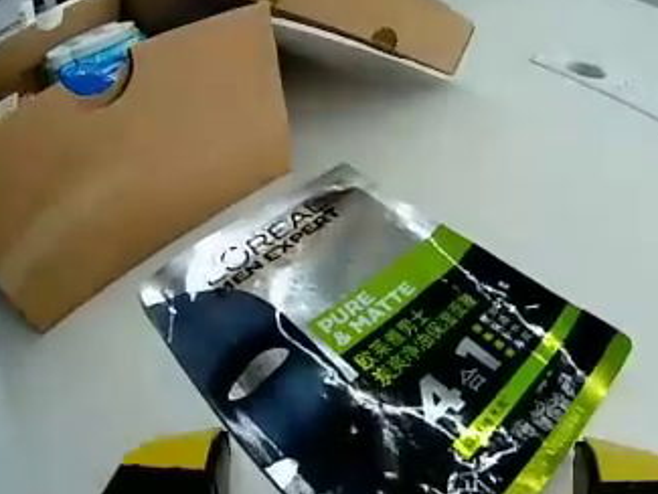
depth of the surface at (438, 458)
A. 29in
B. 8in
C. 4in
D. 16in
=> C. 4in
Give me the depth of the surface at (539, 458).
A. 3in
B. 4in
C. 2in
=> B. 4in
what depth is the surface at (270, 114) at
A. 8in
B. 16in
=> A. 8in
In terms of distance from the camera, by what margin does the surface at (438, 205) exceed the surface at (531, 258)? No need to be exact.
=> 1in
